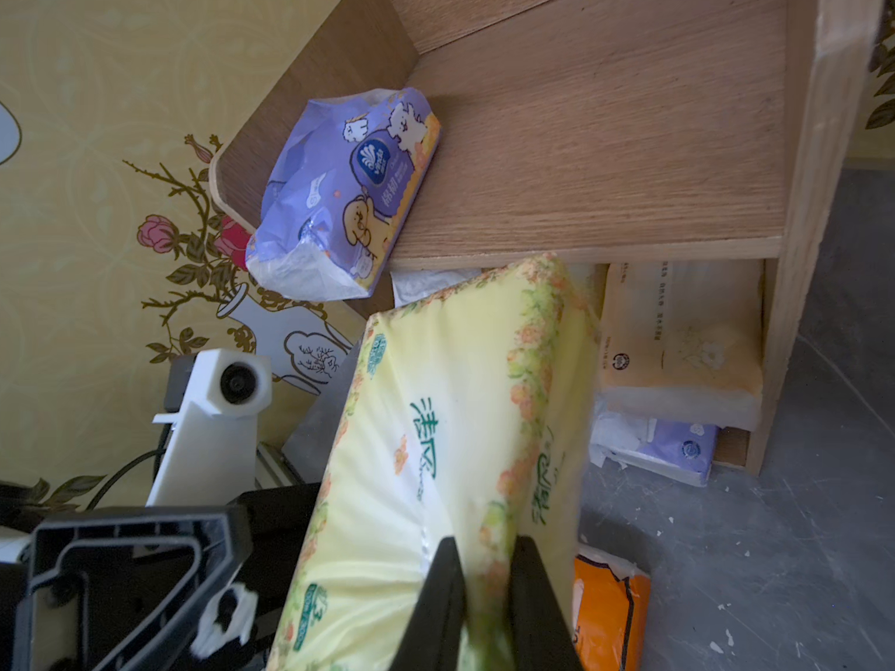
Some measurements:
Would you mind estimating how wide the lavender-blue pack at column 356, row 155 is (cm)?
The span of the lavender-blue pack at column 356, row 155 from edge to edge is 8.5 cm.
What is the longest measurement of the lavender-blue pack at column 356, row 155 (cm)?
In real life, the lavender-blue pack at column 356, row 155 is about 15.1 cm long.
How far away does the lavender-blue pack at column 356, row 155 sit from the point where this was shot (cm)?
In camera coordinates, the lavender-blue pack at column 356, row 155 has a depth of 23.2 cm.
